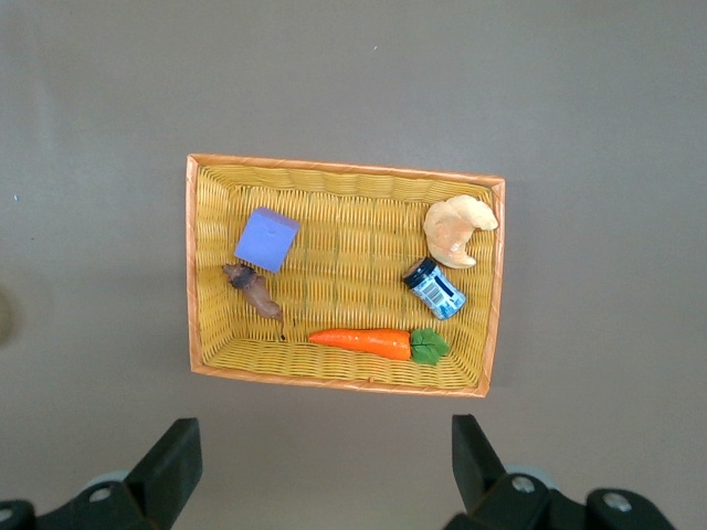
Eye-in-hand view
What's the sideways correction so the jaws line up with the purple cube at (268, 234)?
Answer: left 9.4 cm
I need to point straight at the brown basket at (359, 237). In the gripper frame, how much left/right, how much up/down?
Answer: right 1.9 cm, up 5.0 cm
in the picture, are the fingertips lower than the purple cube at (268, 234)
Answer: yes
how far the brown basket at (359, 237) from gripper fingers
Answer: ~43.3 cm
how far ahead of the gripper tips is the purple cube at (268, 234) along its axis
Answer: ~37.6 cm
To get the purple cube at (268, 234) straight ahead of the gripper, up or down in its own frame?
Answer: up
